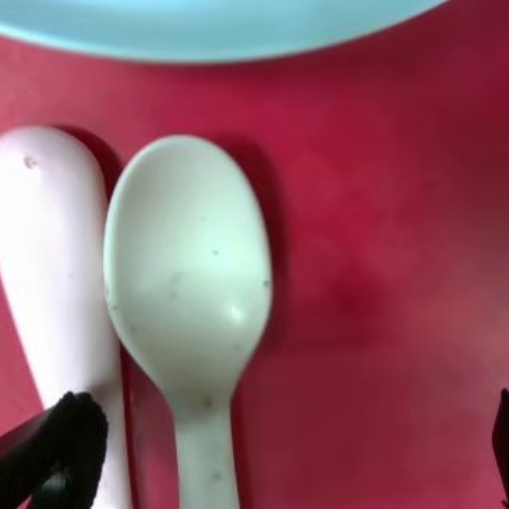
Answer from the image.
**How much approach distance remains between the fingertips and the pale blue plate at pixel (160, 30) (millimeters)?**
12 millimeters.

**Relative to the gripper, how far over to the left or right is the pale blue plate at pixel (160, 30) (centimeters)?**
Left by 2 centimeters.

